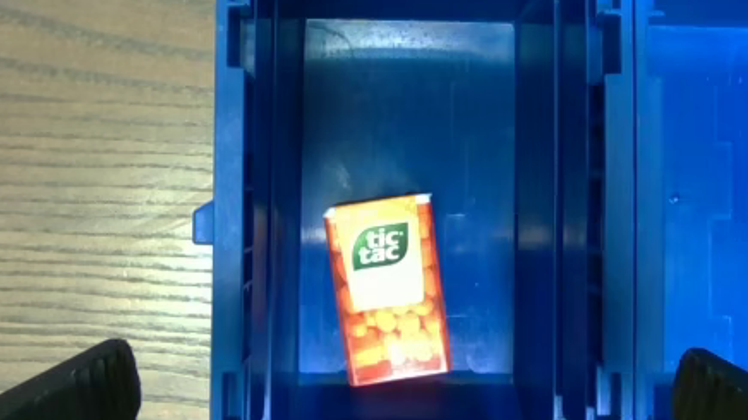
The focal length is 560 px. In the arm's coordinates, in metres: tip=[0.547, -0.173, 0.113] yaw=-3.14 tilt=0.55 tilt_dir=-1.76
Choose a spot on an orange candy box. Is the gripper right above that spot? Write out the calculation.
Orange candy box: pixel (390, 292)
Where the gripper would land: (379, 300)
Error right in the picture ~ 0.004 m
Error up in the picture ~ 0.003 m
Picture right, in the arm's axes = (cos(yaw), sin(yaw)) = (cos(-3.14), sin(-3.14)) = (-1.000, -0.002)
Picture up, in the arm's axes = (-sin(yaw), cos(yaw)) = (0.002, -1.000)
Move = error right * picture right + error up * picture up = 0.004 * (-1.000, -0.002) + 0.003 * (0.002, -1.000) = (-0.004, -0.003) m
Goal = tip + move = (0.547, -0.173) + (-0.004, -0.003) = (0.543, -0.176) m
Distance to move = sqrt((-0.004)**2 + (-0.003)**2) = 0.005 m
Lined up (within 0.02 m)? 0.005 < 0.02, so yes
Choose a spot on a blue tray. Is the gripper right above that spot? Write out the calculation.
Blue tray: pixel (623, 71)
Where the gripper would land: (379, 300)
Error right in the picture ~ 0.054 m
Error up in the picture ~ 0.064 m
Picture right, in the arm's axes = (cos(yaw), sin(yaw)) = (cos(-3.14), sin(-3.14)) = (-1.000, -0.002)
Picture up, in the arm's axes = (-sin(yaw), cos(yaw)) = (0.002, -1.000)
Move = error right * picture right + error up * picture up = 0.054 * (-1.000, -0.002) + 0.064 * (0.002, -1.000) = (-0.054, -0.064) m
Goal = tip + move = (0.547, -0.173) + (-0.054, -0.064) = (0.493, -0.237) m
Distance to move = sqrt((-0.054)**2 + (-0.064)**2) = 0.084 m
Lined up (within 0.02 m)? 0.084 >= 0.02, so no
